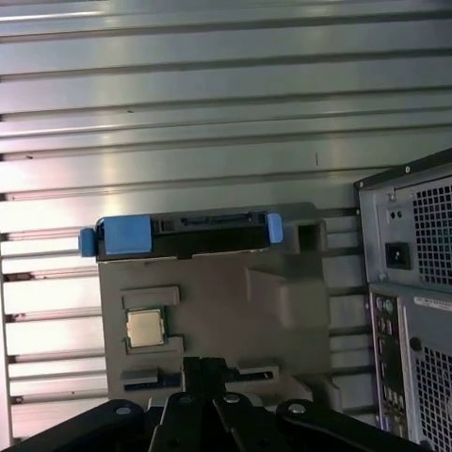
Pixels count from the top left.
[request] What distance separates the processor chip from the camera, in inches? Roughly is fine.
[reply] 14
